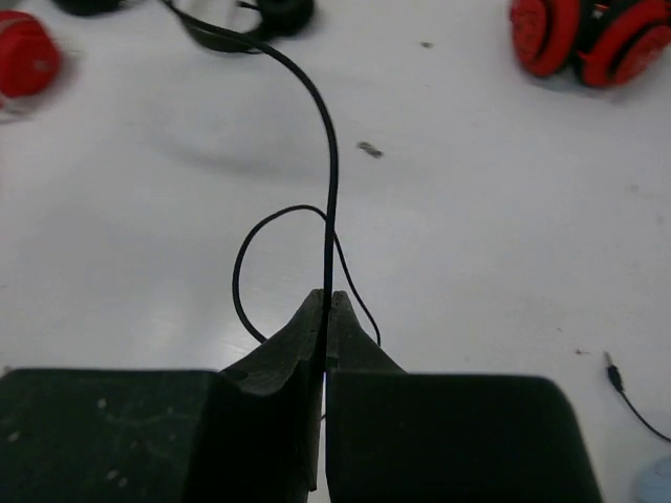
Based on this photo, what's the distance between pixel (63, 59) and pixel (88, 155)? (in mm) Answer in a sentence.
That's roughly 173 millimeters.
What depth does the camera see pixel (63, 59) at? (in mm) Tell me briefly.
About 525 millimeters from the camera.
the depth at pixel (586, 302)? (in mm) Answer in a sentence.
It's 356 millimeters away.
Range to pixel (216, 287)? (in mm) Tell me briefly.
Looks like 383 millimeters.
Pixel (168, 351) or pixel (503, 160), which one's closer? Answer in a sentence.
Pixel (168, 351) is the nearer one.
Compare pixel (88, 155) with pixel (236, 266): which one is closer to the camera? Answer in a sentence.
I'd say pixel (236, 266).
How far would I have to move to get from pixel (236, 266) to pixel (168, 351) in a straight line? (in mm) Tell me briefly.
Approximately 95 millimeters.
